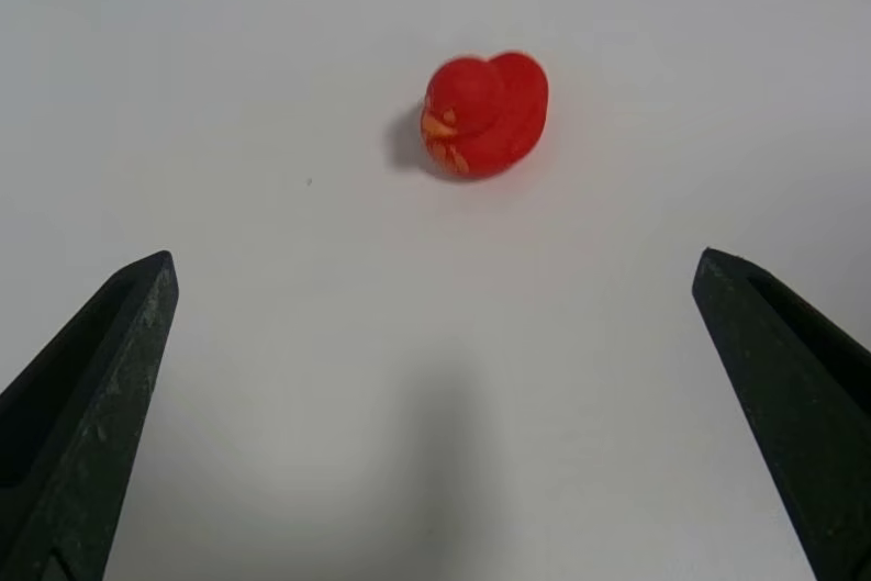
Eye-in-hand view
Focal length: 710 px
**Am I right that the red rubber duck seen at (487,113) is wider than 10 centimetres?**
no

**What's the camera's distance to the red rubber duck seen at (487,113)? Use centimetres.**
23.5

